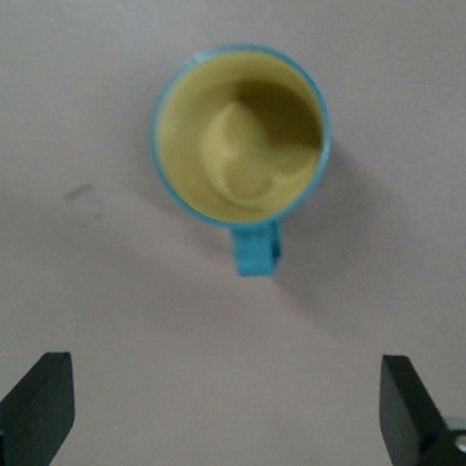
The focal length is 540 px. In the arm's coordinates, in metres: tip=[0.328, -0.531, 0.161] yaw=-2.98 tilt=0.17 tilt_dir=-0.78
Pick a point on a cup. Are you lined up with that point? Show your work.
Cup: at (238, 122)
Going straight down, the gripper lands at: (271, 297)
Error right in the picture ≈ -0.018 m
Error up in the picture ≈ 0.109 m
Picture right, in the arm's axes = (cos(yaw), sin(yaw)) = (cos(-2.98), sin(-2.98)) = (-0.987, -0.161)
Picture up, in the arm's axes = (-sin(yaw), cos(yaw)) = (0.161, -0.987)
Move = error right · picture right + error up · picture up = -0.018 · (-0.987, -0.161) + 0.109 · (0.161, -0.987) = (0.035, -0.105) m
New position = tip + move = (0.328, -0.531) + (0.035, -0.105) = (0.363, -0.636) m
Distance to move = √(0.035² + (-0.105)²) = 0.111 m
Lined up (within 0.02 m)? 0.111 ≥ 0.02, so no
